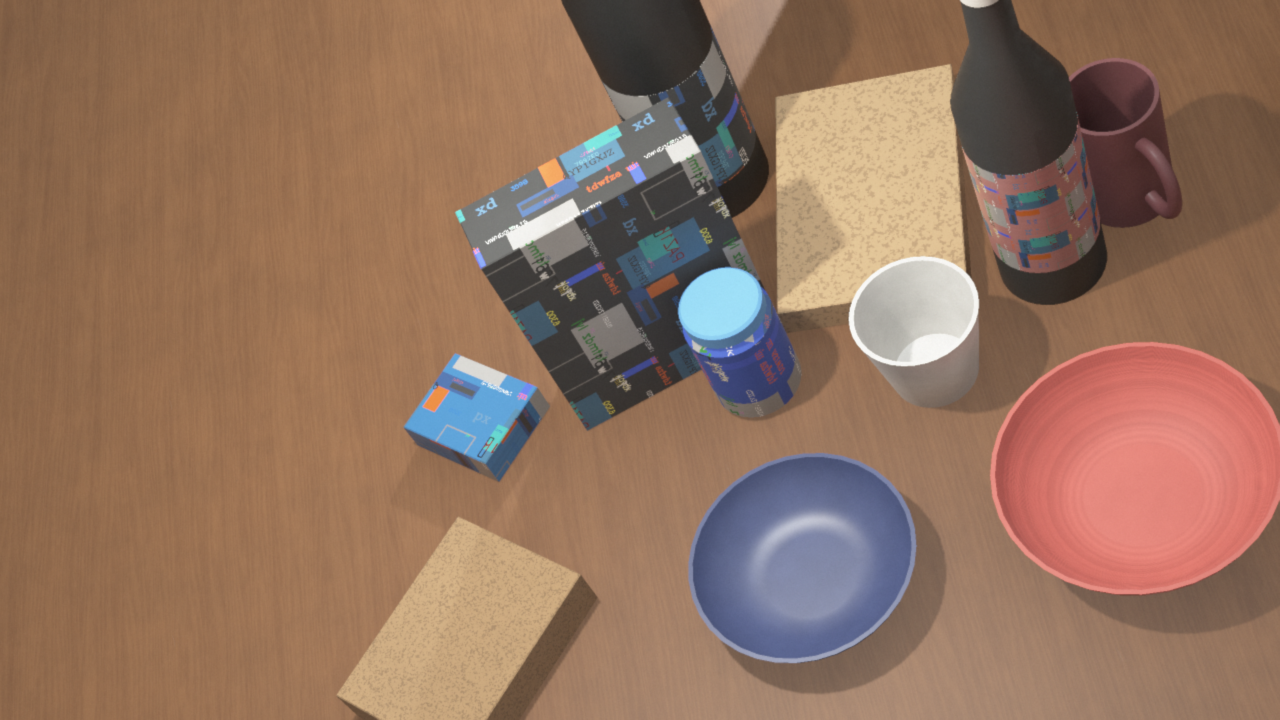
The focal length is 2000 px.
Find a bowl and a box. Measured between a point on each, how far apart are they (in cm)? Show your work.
Bowl: pixel (802, 558), depth ≈ 134.7 cm
Box: pixel (477, 417), depth ≈ 146.8 cm
Gap across the image ≈ 24.6 cm
Depth gap = 146.8 - 134.7 = 12.1 cm
Straight-line distance = sqrt(gap across the image^2 + depth gap^2) = sqrt(24.6^2 + 12.1^2) = 27.4 cm
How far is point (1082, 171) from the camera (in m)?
1.310
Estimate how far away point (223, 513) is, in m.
1.532
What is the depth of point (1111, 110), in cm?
140.6
